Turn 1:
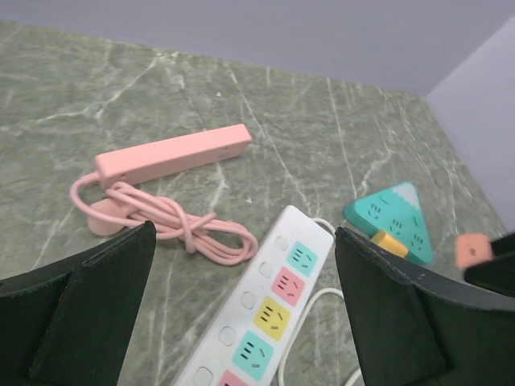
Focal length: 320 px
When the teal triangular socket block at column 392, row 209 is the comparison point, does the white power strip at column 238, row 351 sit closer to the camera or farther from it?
closer

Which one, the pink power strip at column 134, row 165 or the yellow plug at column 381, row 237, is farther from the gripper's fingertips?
the yellow plug

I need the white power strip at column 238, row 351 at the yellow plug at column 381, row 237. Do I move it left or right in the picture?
right

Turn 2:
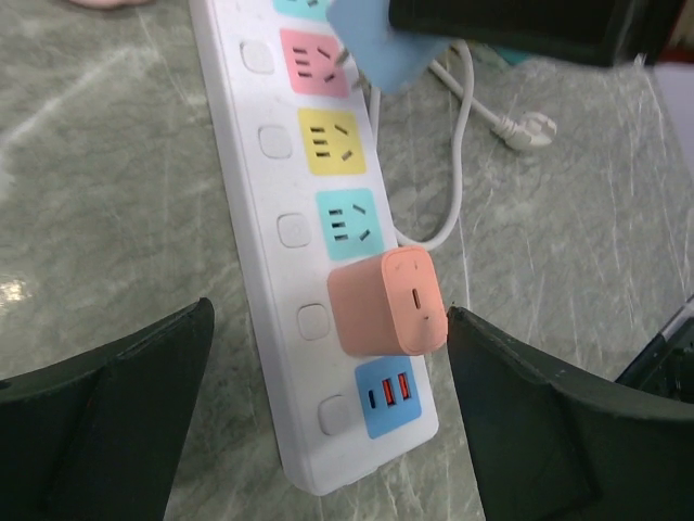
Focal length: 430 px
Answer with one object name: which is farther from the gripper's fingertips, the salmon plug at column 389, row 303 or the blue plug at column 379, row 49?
the blue plug

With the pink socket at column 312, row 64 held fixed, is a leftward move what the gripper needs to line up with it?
yes

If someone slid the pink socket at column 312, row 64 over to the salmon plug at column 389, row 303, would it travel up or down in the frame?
down

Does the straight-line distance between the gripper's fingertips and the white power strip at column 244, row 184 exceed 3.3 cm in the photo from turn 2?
yes

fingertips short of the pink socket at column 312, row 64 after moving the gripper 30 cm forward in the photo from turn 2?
no

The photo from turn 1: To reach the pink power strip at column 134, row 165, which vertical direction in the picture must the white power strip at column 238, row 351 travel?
up

